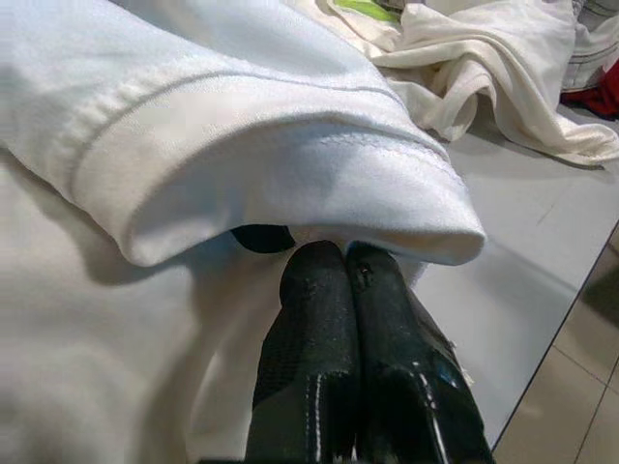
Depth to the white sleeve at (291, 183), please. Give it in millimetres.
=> 81 millimetres.
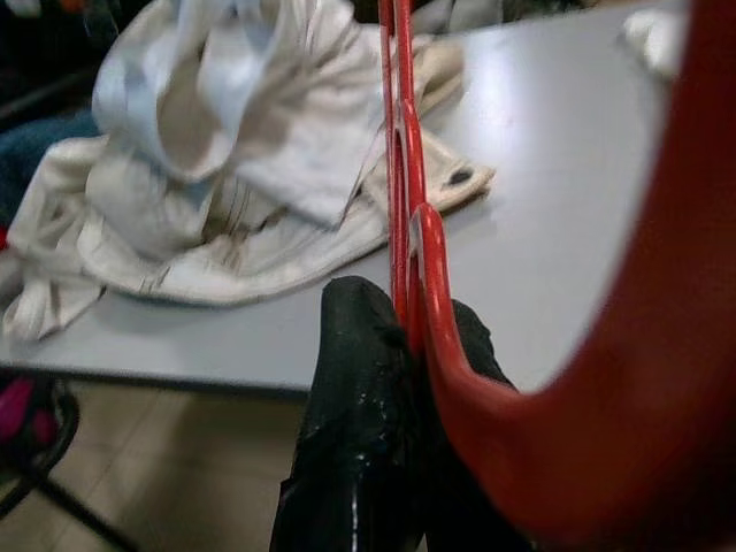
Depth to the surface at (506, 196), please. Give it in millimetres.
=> 313 millimetres.
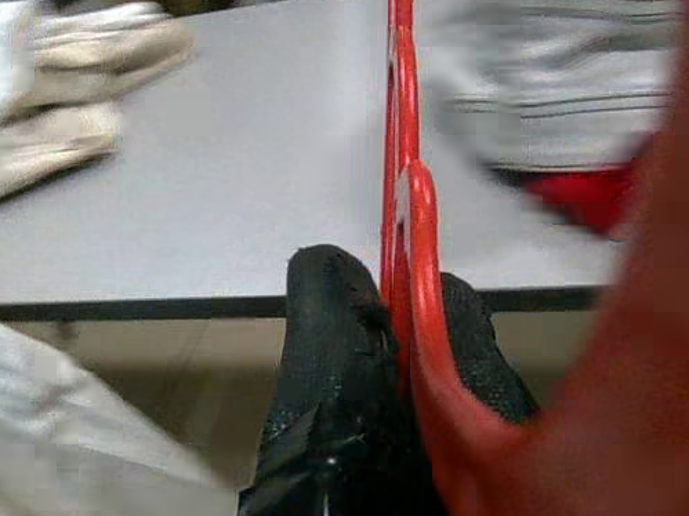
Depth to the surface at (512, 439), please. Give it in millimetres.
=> 66 millimetres.
